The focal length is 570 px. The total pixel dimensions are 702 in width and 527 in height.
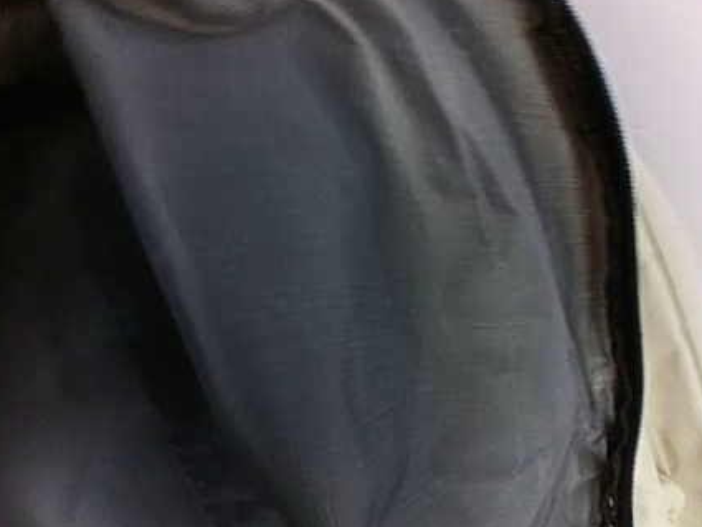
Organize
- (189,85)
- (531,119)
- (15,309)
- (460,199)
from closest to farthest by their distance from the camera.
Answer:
(15,309) → (189,85) → (460,199) → (531,119)

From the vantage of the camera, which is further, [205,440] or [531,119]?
[531,119]

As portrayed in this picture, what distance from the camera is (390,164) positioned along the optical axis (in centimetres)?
20.7

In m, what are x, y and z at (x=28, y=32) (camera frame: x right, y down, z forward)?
(-0.108, -0.079, 0.160)

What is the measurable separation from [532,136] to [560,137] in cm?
1.9

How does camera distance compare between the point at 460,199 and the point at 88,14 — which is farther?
the point at 460,199

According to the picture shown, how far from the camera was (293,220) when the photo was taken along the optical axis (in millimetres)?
178

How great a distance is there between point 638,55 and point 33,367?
359 mm

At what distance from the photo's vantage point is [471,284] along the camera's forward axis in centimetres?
21.5

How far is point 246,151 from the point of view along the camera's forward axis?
17.8 centimetres

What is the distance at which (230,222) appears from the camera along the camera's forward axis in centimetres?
16.9

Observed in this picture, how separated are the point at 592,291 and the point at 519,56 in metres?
0.120

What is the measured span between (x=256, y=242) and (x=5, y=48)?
108 millimetres

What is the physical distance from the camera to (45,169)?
0.541 ft

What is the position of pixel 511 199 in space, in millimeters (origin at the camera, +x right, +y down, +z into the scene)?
(68, -28, 236)

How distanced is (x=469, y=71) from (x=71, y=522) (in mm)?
236

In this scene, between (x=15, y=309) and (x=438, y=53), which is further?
(x=438, y=53)

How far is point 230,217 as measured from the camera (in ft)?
0.554

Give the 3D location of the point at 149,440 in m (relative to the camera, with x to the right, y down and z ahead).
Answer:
(-0.063, 0.054, 0.164)

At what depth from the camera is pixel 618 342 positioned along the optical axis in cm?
24.5

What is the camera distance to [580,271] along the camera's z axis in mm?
245

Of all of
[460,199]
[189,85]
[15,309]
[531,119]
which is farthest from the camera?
[531,119]

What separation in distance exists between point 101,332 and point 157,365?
0.067 ft
